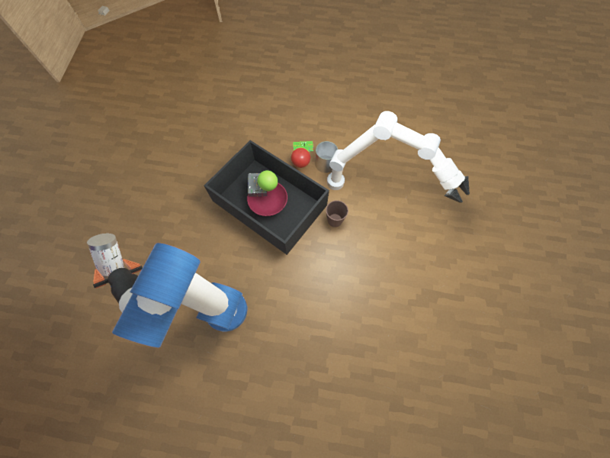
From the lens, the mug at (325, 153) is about 1.3 metres away.
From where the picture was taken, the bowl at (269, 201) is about 1.2 metres away.
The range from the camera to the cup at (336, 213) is 1.2 metres.
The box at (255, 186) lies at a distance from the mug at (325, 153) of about 0.3 metres.
